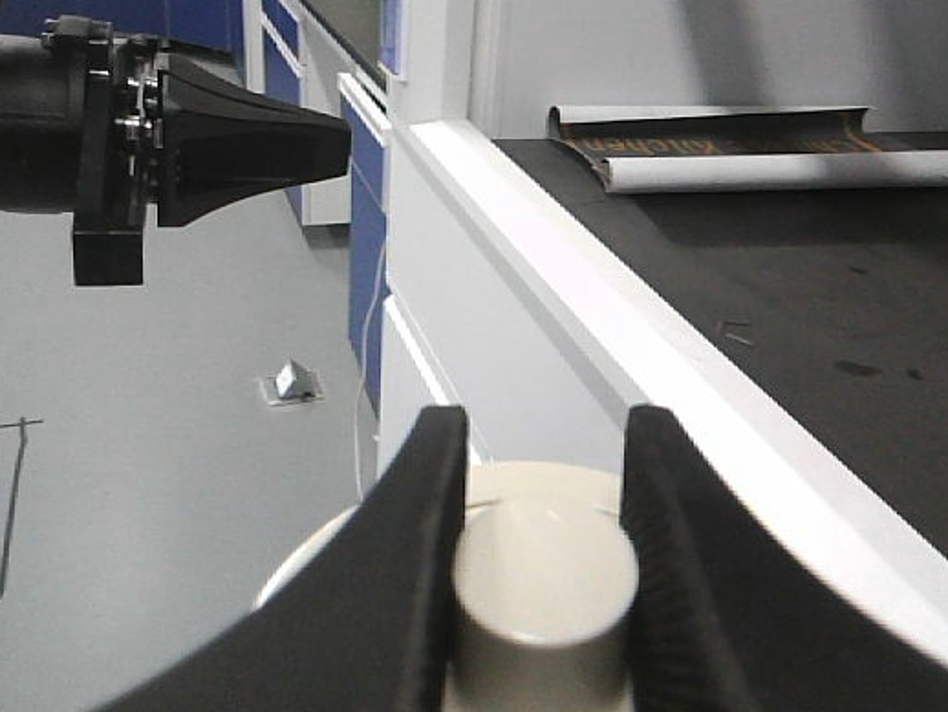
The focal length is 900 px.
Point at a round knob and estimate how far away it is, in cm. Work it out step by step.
Pixel: (542, 592)
Edges: (462, 607), (628, 607)
Span in pixels = 628 - 462 = 166 px
Physical span ≈ 1.9 cm
Depth = focal length · physical span / span in pixels = 900 · 1.9 / 166 = 10.3 cm
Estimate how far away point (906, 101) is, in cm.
116.5
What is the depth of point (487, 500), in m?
0.126
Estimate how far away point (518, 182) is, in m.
0.780
